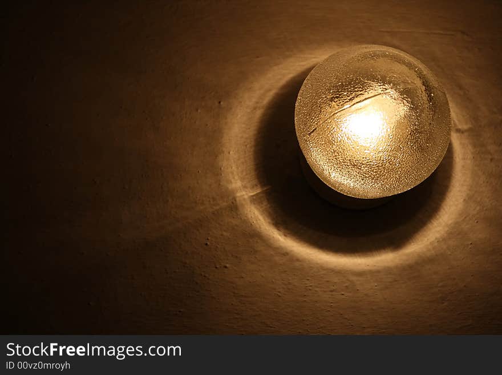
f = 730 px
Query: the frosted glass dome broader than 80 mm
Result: Yes.
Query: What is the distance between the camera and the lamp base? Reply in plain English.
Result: About 927 mm.
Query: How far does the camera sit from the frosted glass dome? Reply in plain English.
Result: Depth: 803 mm.
